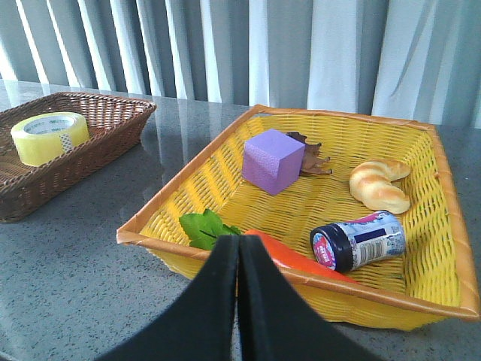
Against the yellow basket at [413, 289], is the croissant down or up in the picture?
Up
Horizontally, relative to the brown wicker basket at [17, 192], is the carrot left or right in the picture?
Right
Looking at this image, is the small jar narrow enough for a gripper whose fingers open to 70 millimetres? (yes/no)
Yes
